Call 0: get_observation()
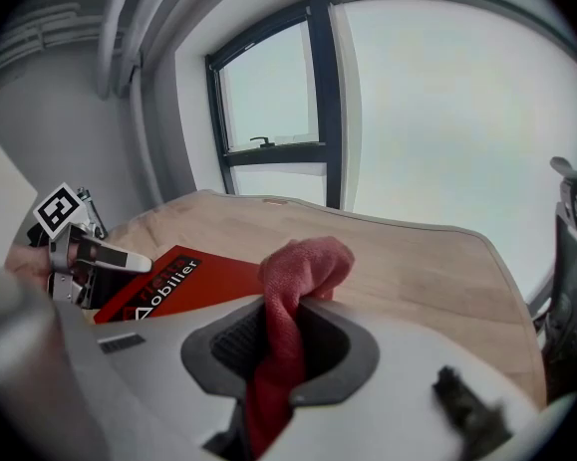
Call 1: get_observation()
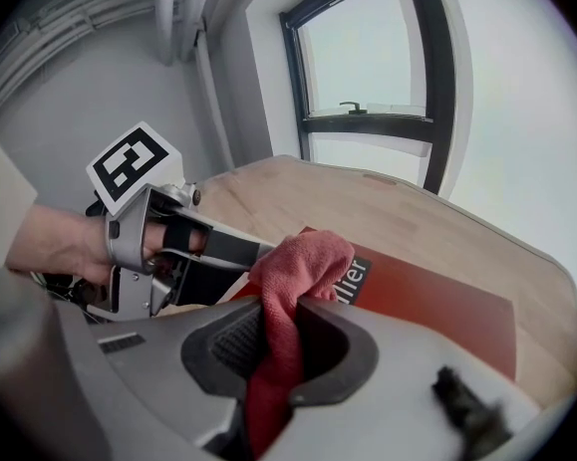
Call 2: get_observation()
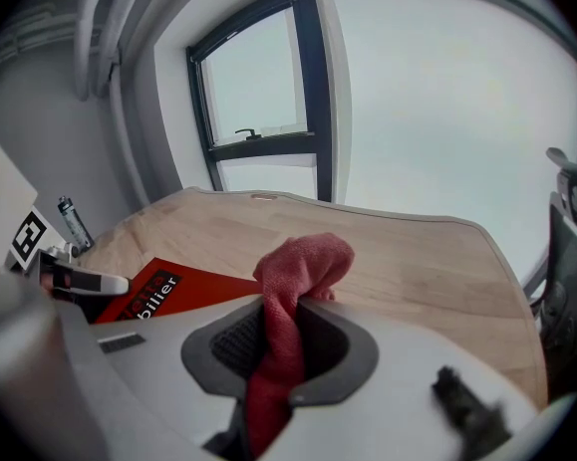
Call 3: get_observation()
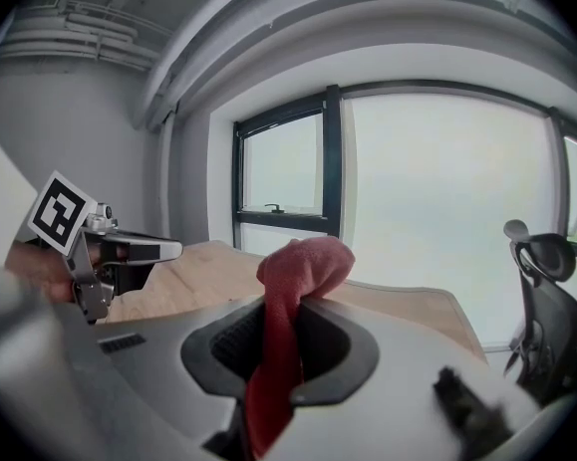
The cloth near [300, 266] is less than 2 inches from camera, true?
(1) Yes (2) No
(2)
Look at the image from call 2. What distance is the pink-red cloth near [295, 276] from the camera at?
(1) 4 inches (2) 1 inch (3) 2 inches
(1)
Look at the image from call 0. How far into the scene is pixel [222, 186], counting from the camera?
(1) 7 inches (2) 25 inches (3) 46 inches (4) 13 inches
(3)
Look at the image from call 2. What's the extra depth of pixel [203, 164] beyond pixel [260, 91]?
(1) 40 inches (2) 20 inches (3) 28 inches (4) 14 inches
(4)
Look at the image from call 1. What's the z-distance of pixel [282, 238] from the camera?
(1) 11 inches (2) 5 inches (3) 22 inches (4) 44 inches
(1)
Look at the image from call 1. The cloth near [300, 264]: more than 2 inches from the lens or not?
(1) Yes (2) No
(1)
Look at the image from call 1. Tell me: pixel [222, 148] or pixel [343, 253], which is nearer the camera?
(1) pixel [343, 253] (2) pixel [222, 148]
(1)
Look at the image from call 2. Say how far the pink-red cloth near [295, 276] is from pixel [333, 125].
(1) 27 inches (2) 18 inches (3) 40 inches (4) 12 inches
(1)
